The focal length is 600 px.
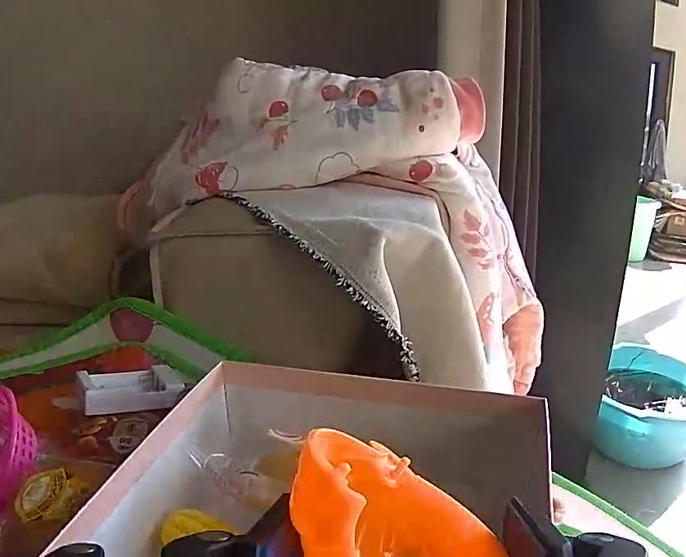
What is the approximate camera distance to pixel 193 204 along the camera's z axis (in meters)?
0.56

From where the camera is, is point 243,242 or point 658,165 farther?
point 658,165

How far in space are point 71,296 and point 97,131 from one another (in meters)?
0.53

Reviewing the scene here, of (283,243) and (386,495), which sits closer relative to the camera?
(386,495)

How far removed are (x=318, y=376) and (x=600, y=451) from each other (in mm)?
1095

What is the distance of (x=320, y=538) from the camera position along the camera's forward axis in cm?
11.0

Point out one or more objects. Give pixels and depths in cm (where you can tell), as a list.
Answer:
- orange toy helmet (385, 524): 11.5 cm
- pink cardboard box (378, 398): 34.2 cm
- floral blanket (329, 140): 54.2 cm
- yellow toy (190, 524)

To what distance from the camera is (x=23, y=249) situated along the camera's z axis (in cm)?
73.1

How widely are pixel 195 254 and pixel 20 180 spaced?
85.3cm

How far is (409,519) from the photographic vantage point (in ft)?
0.38

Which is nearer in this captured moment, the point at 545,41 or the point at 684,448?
the point at 545,41

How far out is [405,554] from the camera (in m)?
0.11

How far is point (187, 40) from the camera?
1.25 m

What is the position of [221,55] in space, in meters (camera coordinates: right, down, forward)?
(-0.267, -0.490, 1.250)

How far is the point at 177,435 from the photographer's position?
31.1cm

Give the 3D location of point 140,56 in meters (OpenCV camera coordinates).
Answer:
(-0.458, -0.507, 1.259)

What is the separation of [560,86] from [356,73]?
476mm

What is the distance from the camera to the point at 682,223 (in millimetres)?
2942
